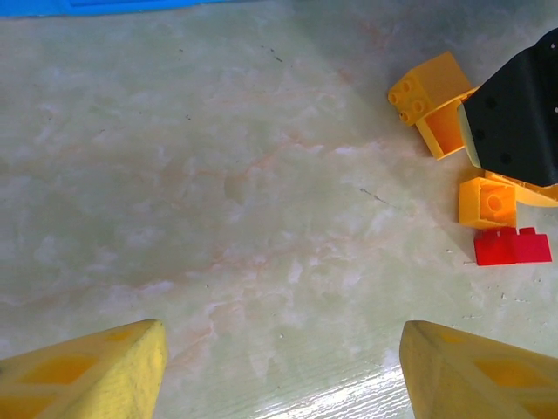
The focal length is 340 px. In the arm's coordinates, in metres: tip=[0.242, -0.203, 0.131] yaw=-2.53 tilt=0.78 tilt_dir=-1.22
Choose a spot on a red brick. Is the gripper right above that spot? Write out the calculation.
Red brick: pixel (513, 246)
Where the gripper would land: (235, 302)
Gap right in the image: about 0.177 m
Gap up in the image: about 0.038 m
Image right, in the arm's axes = (cos(yaw), sin(yaw)) = (cos(-2.53), sin(-2.53)) = (-0.819, -0.574)
Image up, in the arm's axes = (-sin(yaw), cos(yaw)) = (0.574, -0.819)
Move = gap right * image right + gap up * image up = 0.177 * (-0.819, -0.574) + 0.038 * (0.574, -0.819) = (-0.123, -0.133) m
Target = tip + move = (0.242, -0.203) + (-0.123, -0.133) = (0.119, -0.336) m
Length of the move = sqrt((-0.123)^2 + (-0.133)^2) = 0.181 m
Lined up (within 0.02 m)? 0.181 >= 0.02, so no
